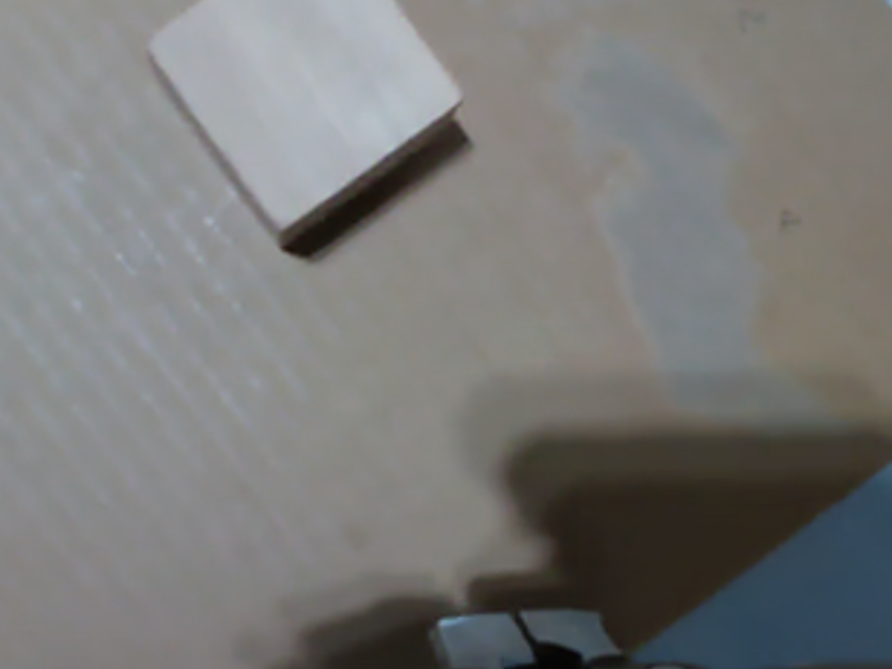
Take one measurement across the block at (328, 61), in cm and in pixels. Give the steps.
Physical size ≈ 4.8 cm
Endpoints: (216, 143), (401, 9)
Size in pixels = sqrt((401 - 216)^2 + (143 - 9)^2) = 228 px
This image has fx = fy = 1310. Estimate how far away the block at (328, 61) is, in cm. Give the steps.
Distance = focal length * physical size / size in pixels = 1310 * 4.8 / 228 = 27.6 cm
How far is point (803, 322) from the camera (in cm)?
32.5
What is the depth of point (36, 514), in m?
0.326
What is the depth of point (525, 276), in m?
0.325
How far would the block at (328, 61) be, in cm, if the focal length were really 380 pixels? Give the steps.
Distance = focal length * physical size / size in pixels = 380 * 4.8 / 228 = 8.0 cm
